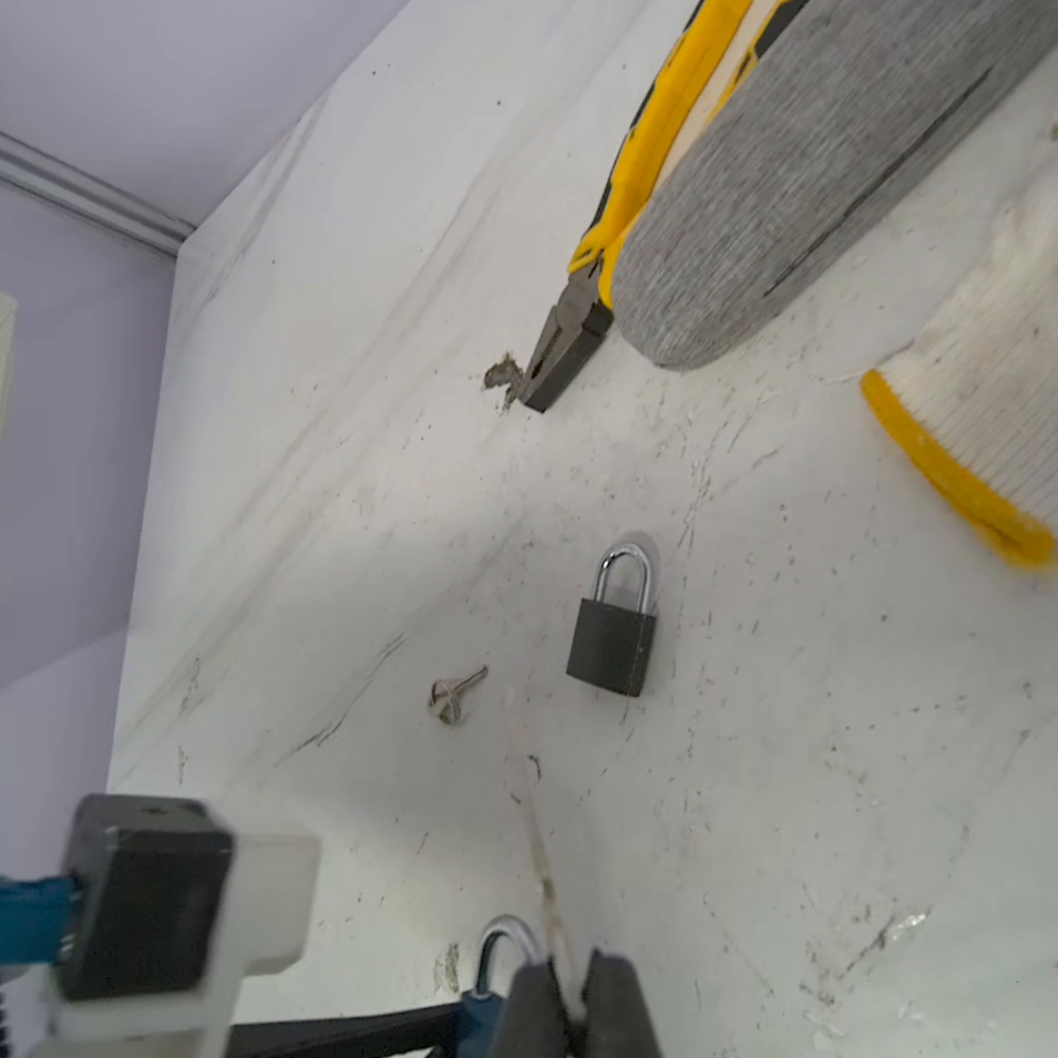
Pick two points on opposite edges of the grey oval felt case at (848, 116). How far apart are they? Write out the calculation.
Actual size ≈ 5.8 cm
Edge pixels: (775, 43), (916, 184)
Size in pixels = √((916 - 775)² + (184 - 43)²) = 199 px
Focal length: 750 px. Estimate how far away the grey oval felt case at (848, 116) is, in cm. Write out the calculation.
Depth = focal length × actual size / size in pixels = 750 × 5.8 / 199 = 21.9 cm
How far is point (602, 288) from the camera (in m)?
0.290
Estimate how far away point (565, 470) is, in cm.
31.4
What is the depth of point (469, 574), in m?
0.349
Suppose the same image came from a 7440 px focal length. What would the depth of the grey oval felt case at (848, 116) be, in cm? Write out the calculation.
Depth = focal length × actual size / size in pixels = 7440 × 5.8 / 199 = 216.8 cm
